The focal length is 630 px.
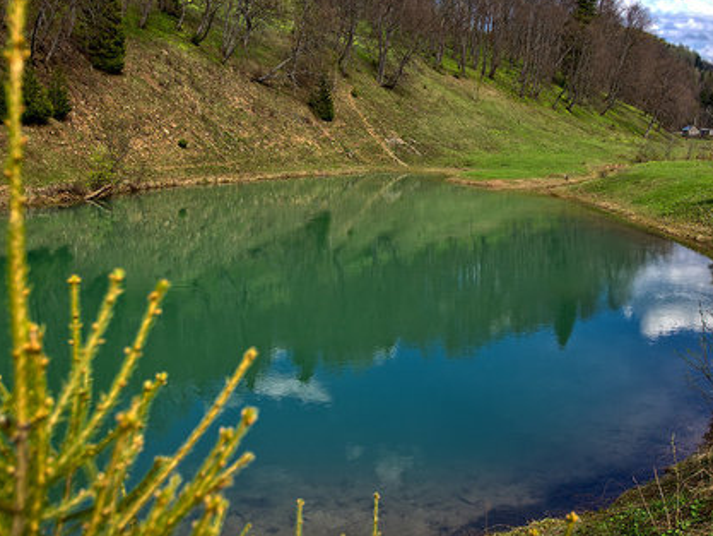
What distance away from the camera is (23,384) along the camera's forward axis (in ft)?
4.08

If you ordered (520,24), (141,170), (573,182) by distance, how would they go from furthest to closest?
(520,24), (573,182), (141,170)

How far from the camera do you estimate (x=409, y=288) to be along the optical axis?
18.0 meters

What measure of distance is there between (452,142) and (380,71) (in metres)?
9.38

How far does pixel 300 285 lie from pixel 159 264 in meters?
4.03

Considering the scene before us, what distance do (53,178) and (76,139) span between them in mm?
3763

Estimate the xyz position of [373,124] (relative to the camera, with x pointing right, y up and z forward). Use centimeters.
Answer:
(142, 1112, 4777)

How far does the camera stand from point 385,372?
1244 cm

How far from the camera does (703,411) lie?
434 inches

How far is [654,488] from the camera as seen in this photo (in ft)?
27.0

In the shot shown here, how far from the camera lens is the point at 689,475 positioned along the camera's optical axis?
8.09m

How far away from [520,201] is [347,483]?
27.7 meters

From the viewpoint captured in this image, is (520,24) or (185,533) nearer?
(185,533)

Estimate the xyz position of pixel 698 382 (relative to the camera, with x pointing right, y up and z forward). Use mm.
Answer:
(6692, -2212, 12113)

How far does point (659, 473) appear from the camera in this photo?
8959 millimetres

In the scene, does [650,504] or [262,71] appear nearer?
[650,504]

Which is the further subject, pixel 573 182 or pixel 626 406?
pixel 573 182

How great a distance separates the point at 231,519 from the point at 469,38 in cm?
7126

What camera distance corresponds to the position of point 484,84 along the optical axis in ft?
214

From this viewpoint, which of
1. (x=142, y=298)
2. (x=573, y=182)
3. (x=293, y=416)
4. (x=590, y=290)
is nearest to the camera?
(x=293, y=416)

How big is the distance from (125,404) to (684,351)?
11359mm

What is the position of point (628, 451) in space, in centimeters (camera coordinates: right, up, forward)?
(420, -279, 967)

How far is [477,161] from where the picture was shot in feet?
155
